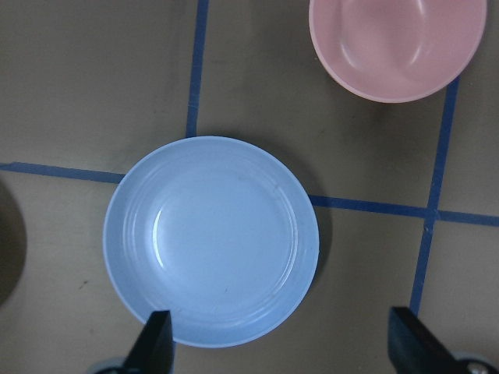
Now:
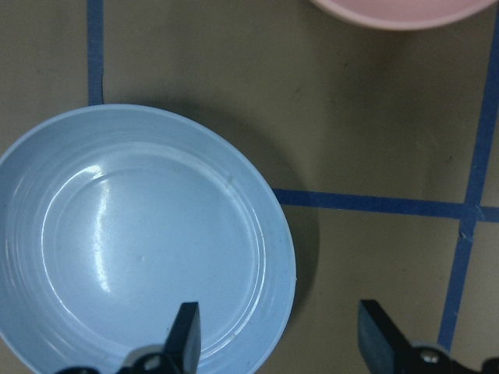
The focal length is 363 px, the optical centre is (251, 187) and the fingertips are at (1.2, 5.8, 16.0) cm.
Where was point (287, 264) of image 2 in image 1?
[313, 244]
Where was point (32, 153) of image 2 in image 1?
[151, 165]
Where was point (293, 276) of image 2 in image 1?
[316, 252]
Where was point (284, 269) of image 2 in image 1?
[310, 248]
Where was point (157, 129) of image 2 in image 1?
[233, 152]
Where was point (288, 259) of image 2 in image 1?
[314, 240]
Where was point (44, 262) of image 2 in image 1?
[146, 240]
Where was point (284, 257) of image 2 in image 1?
[310, 239]
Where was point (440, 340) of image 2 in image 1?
[411, 303]
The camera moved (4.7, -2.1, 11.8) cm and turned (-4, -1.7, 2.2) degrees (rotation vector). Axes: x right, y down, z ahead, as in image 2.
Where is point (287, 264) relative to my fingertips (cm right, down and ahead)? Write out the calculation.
In image 1: (313, 244)
Lens distortion: small
With the camera's turn undone = (313, 244) rotated by (4, 1.7, -2.2) degrees = (325, 216)
Disparity in y = 216 - 264 = -48 px
Pixels from centre = 216 - 187 = 29 px
Depth = (focal length * move down - pixels from centre * move ahead) / disparity = (363 * (-2.1) - 29 * 11.8) / (-48) = (-762.3 - 342.2) / (-48) = -1104.5 / (-48) = 23.0 cm
Right of the camera = (x - centre x) * depth / focal length = (287 - 251) * 23.0 / 363 = 2.3 cm
Down from the camera = (y - centre y) * depth / focal length = (264 - 187) * 23.0 / 363 = 4.9 cm
From the fingertips = (right, down, depth) - fingertips = (2.3, 4.9, 23.0) - (1.2, 5.8, 16.0) = (1.1, -0.9, 7.0) cm
Would the fingertips close on that exact spot? no
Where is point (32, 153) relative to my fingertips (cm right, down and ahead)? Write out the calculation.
In image 1: (151, 165)
Lens distortion: small
With the camera's turn undone = (151, 165) rotated by (4, 1.7, -2.2) degrees = (161, 143)
Disparity in x = 161 - 32 = 129 px
Pixels from centre = 161 - 251 = -90 px
Depth = (focal length * move right - pixels from centre * move ahead) / disparity = (363 * 4.7 - (-90) * 11.8) / 129 = (1706.1 - (-1062)) / 129 = 2768.1 / 129 = 21.5 cm
Right of the camera = (x - centre x) * depth / focal length = (32 - 251) * 21.5 / 363 = -13.0 cm
Down from the camera = (y - centre y) * depth / focal length = (153 - 187) * 21.5 / 363 = -2.0 cm
From the fingertips = (right, down, depth) - fingertips = (-13.0, -2.0, 21.5) - (1.2, 5.8, 16.0) = (-14.2, -7.8, 5.5) cm
Would the fingertips close on that exact spot? no
